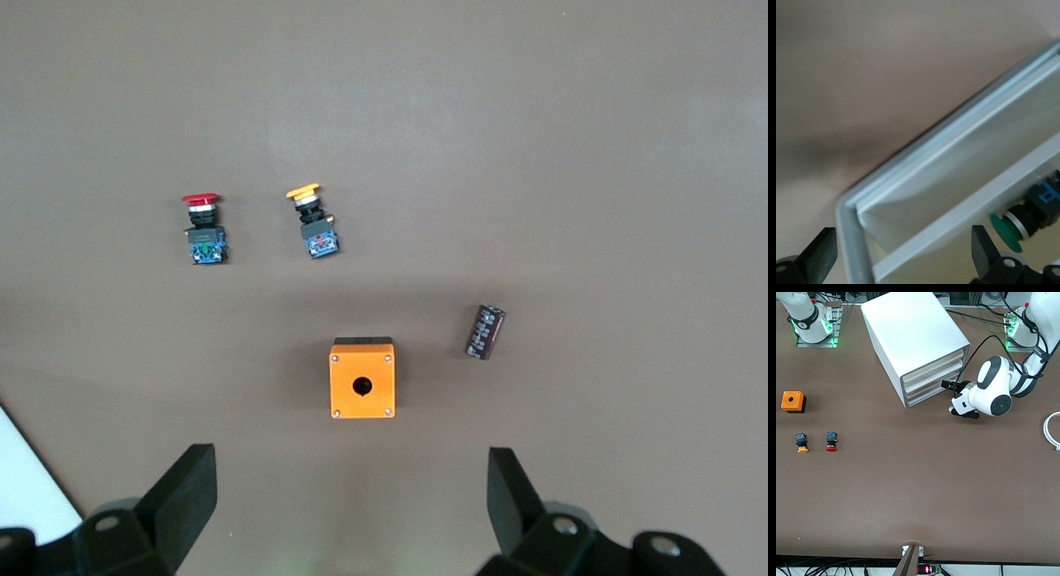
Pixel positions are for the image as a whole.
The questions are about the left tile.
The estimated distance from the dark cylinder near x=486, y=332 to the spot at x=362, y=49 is 14 in.
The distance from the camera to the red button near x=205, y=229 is 20 in.
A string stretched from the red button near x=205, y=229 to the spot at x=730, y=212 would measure 24 in.
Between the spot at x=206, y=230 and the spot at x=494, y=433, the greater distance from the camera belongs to the spot at x=494, y=433.
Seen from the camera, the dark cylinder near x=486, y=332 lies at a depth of 22 in.
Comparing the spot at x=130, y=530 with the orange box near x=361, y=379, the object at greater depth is the orange box near x=361, y=379.
